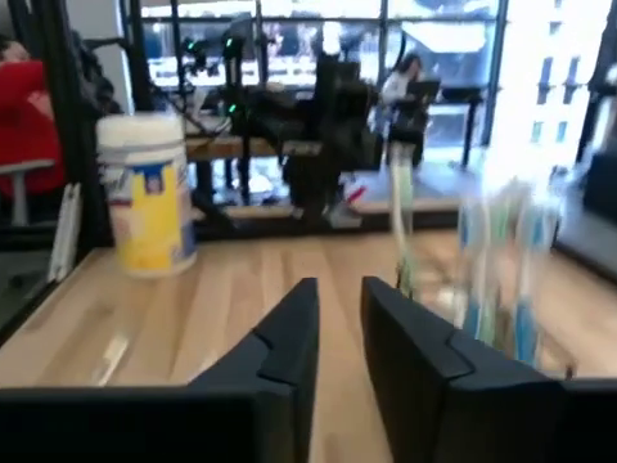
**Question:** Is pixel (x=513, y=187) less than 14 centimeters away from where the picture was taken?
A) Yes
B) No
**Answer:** B)

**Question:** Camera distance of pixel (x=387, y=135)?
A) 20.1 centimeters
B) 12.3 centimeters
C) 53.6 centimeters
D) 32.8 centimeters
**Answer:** C)

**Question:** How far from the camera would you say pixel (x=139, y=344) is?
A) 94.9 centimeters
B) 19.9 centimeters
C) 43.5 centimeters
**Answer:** C)

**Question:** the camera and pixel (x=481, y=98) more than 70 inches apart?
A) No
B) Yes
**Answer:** B)

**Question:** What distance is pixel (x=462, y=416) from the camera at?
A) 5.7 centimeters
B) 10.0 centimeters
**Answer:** A)

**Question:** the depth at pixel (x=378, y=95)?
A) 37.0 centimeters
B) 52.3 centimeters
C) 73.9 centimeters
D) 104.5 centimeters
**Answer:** B)

